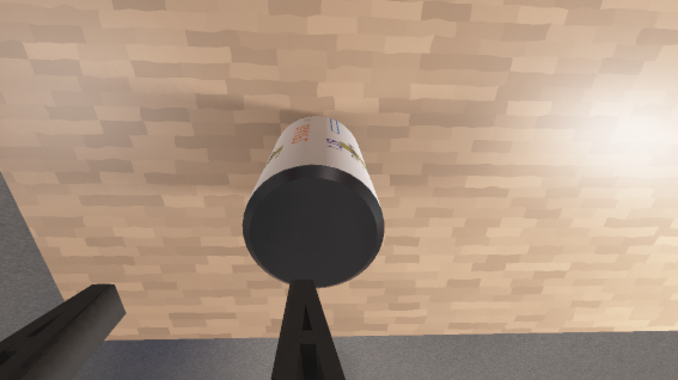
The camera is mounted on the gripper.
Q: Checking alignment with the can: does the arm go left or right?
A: right
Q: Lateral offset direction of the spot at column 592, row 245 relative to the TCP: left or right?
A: right
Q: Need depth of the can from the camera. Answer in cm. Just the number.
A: 14.0
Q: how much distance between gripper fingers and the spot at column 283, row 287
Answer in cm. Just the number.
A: 23.5
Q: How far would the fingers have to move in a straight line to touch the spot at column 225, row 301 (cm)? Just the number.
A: 25.5
